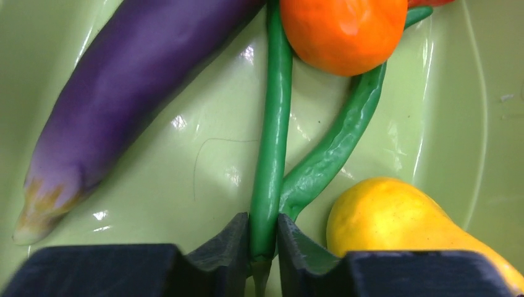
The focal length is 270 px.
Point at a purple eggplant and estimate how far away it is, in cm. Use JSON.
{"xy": [160, 36], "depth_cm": 12.2}
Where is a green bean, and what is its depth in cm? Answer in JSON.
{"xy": [264, 198], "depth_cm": 13.2}
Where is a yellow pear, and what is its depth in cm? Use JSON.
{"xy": [386, 218], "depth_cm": 13.5}
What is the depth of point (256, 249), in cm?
12.7
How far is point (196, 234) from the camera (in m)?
0.156
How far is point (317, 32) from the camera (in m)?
0.125
